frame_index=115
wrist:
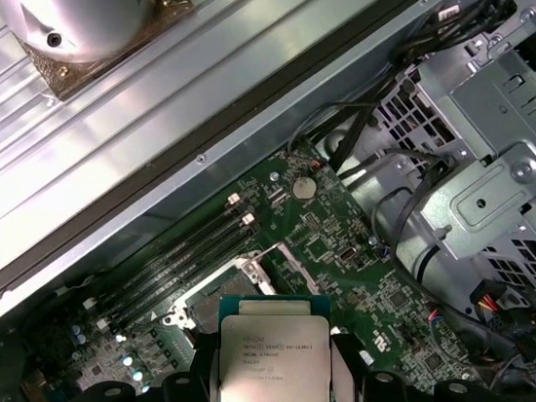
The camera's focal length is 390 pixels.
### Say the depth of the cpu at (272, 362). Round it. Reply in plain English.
15 centimetres.

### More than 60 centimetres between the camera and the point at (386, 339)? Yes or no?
no

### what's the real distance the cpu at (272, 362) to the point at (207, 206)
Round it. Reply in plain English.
Roughly 20 centimetres in a straight line.

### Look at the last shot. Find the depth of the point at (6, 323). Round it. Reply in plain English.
Around 25 centimetres.

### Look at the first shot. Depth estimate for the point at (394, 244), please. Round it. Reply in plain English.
Roughly 30 centimetres.

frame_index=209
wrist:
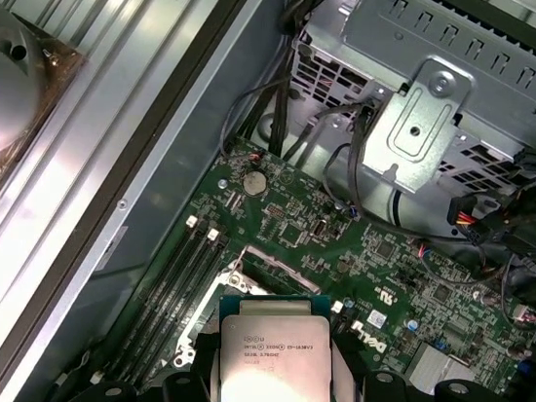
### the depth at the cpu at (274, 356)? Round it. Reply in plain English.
It's 15 centimetres away.

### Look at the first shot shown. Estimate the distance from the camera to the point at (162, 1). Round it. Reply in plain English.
Around 36 centimetres.

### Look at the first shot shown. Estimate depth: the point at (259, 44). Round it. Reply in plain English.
Its depth is about 37 centimetres.

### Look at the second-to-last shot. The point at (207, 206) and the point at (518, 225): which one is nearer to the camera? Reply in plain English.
Looks like the point at (518, 225).

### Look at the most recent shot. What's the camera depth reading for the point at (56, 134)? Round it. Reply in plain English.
About 36 centimetres.

